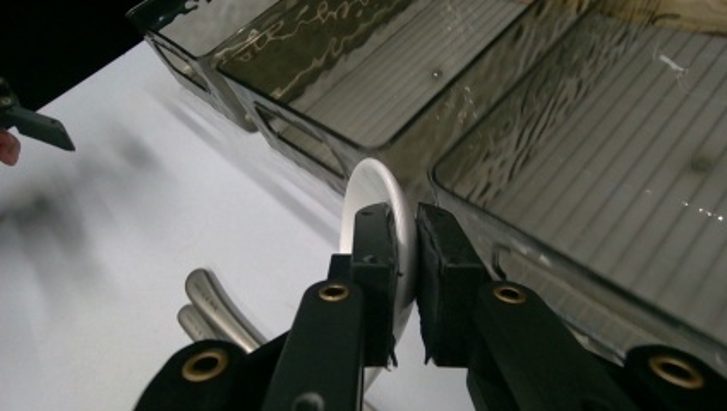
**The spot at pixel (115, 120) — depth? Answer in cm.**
About 39.4 cm

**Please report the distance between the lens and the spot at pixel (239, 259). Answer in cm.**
About 24.7 cm

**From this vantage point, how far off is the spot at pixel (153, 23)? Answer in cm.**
About 35.7 cm

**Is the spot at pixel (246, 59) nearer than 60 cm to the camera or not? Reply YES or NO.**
YES

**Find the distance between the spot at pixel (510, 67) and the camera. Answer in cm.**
About 20.7 cm

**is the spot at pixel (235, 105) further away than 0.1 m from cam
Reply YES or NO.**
YES

